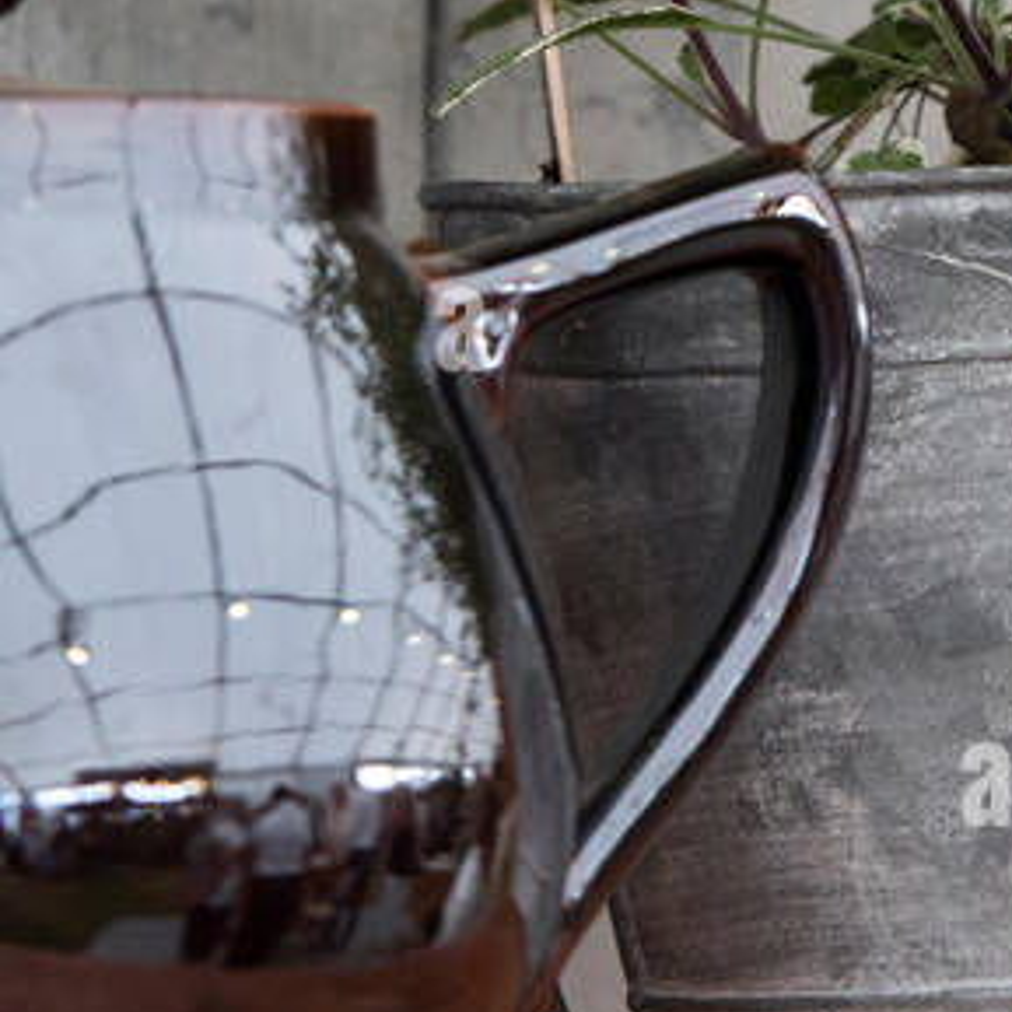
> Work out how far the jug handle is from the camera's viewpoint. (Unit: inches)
About 41.8 inches.
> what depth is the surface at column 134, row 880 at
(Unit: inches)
About 38.8 inches.
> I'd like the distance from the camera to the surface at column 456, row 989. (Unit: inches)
About 40.2 inches.
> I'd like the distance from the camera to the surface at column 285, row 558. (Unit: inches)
About 39.6 inches.
